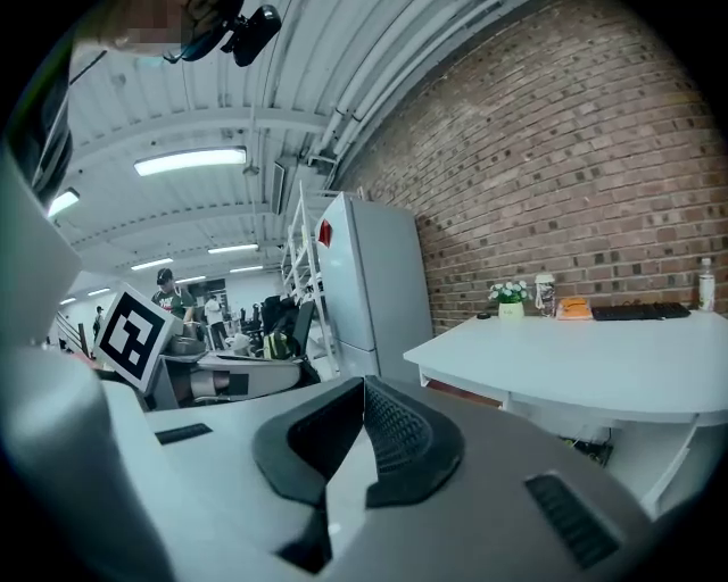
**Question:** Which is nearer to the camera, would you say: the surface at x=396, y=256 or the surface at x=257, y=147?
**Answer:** the surface at x=396, y=256

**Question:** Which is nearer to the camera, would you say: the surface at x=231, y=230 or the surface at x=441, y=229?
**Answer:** the surface at x=441, y=229

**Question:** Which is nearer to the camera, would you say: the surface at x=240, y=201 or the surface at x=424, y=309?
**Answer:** the surface at x=424, y=309

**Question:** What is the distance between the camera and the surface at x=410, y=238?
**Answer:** 105.1 centimeters

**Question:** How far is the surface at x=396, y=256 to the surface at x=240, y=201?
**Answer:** 304.0 centimeters

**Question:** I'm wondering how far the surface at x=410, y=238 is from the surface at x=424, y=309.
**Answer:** 47.7 centimeters

